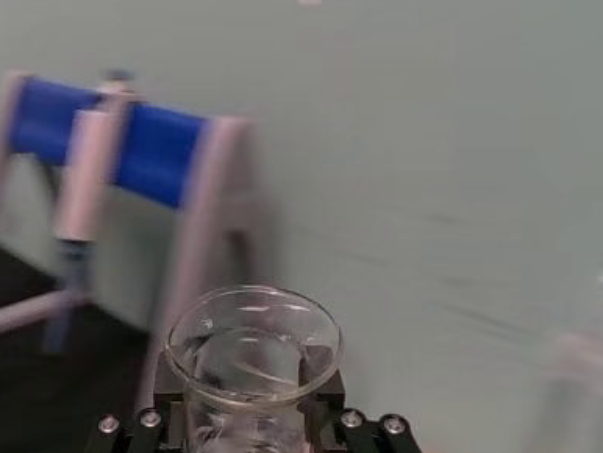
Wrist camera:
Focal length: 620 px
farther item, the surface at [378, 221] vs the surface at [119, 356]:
surface at [119, 356]
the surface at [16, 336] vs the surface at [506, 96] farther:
surface at [16, 336]
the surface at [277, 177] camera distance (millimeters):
517
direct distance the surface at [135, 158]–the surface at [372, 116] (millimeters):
181
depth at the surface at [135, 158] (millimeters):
460
